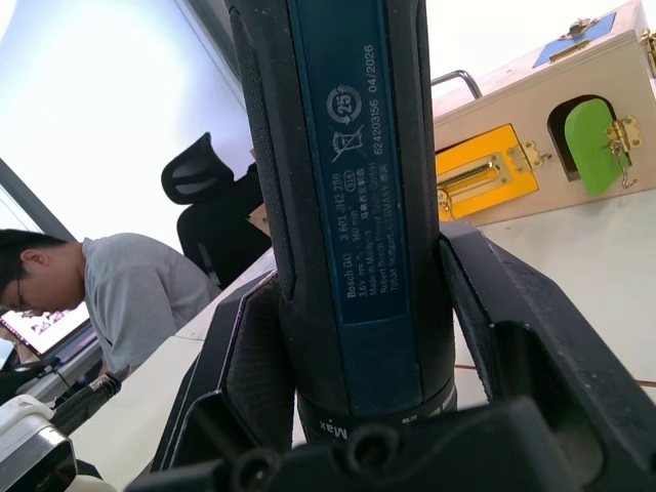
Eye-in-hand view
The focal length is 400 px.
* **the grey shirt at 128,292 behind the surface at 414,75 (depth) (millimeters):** 859
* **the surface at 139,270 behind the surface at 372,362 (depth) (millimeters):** 868
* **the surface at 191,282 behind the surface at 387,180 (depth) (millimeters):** 966
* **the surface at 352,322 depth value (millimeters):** 70
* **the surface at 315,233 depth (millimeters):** 65
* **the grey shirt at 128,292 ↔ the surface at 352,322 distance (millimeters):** 978
